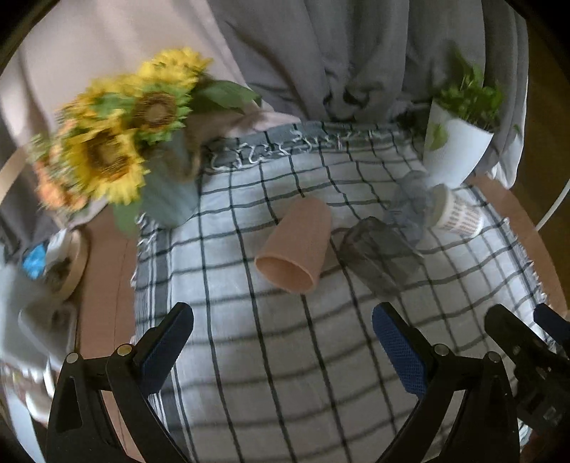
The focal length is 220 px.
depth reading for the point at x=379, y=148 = 42 centimetres
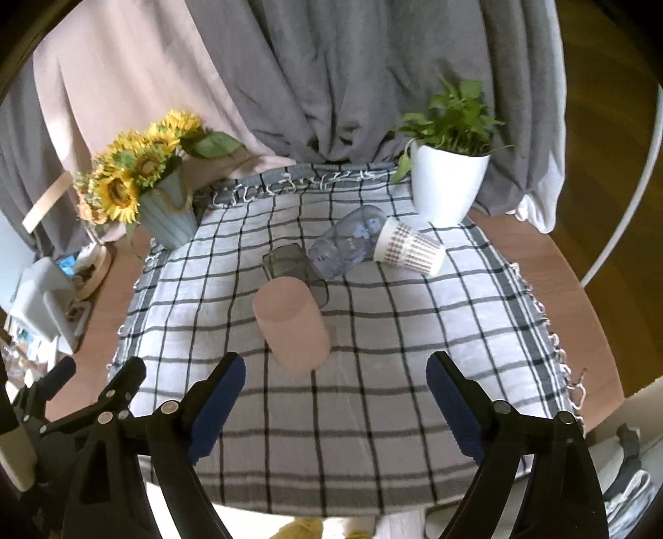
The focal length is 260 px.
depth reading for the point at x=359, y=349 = 31 centimetres
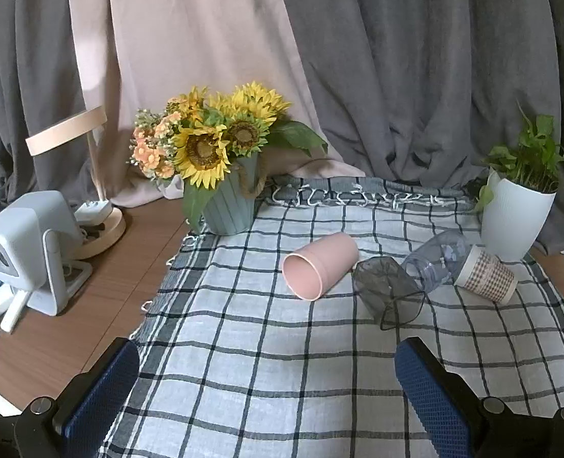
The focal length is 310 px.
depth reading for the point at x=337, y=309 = 42 centimetres
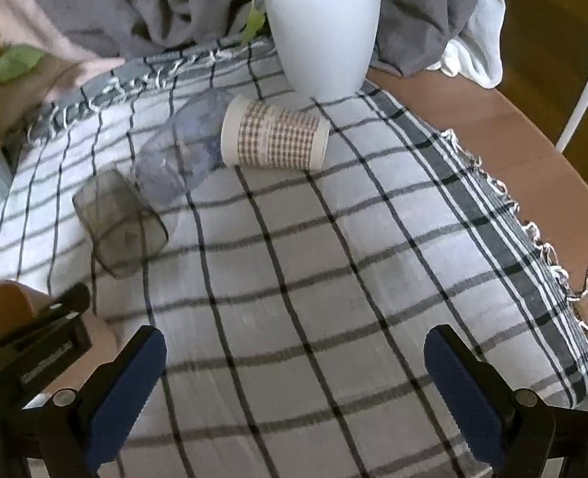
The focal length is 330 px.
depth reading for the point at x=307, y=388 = 22 centimetres
